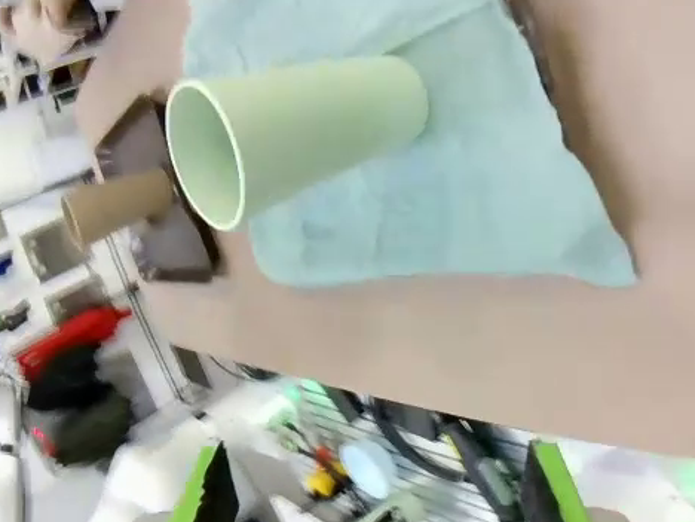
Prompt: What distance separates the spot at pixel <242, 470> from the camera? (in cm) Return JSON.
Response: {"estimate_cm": 457.6}

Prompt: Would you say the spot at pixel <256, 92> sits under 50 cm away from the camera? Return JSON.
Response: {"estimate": true}

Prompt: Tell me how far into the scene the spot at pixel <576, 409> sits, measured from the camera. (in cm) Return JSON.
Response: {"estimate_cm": 36.9}

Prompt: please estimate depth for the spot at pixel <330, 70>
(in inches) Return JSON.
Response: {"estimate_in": 12.4}

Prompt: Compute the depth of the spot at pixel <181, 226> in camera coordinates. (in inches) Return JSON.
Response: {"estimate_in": 31.6}

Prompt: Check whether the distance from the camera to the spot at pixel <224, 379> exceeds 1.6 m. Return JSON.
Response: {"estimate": true}

